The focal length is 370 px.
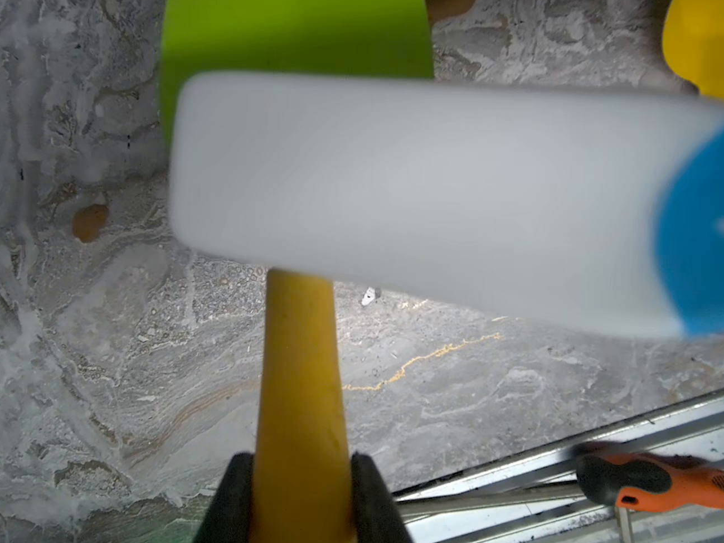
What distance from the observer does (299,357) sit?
8.1 centimetres

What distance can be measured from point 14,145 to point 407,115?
0.220m

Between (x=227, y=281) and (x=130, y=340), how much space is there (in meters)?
0.070

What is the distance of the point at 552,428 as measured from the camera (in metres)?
0.239

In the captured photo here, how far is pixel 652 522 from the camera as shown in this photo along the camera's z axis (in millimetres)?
256

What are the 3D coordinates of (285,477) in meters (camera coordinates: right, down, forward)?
(-0.016, 0.038, 0.073)

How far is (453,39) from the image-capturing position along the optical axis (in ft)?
0.579

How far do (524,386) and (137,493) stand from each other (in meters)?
0.255

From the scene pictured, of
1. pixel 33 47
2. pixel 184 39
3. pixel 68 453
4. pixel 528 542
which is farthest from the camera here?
pixel 528 542

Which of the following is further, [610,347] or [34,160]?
[610,347]

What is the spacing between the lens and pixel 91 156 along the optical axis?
175mm

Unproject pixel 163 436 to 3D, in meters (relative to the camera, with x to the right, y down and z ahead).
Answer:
(-0.127, 0.098, 0.223)

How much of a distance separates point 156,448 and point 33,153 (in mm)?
177

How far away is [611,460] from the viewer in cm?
23.1

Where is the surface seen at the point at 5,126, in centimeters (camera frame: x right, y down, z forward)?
(-18.4, -7.0, 16.8)

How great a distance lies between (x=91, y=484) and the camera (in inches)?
9.06

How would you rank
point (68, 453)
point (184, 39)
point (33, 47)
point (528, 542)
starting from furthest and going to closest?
point (528, 542) → point (68, 453) → point (33, 47) → point (184, 39)

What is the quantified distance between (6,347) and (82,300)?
0.061 metres

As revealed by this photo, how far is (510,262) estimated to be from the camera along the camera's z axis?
0.062m

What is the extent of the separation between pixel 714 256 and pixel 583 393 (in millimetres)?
205

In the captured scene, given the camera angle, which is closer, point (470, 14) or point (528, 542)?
point (470, 14)

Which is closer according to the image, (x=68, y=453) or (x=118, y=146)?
(x=118, y=146)

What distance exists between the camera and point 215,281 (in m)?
0.198
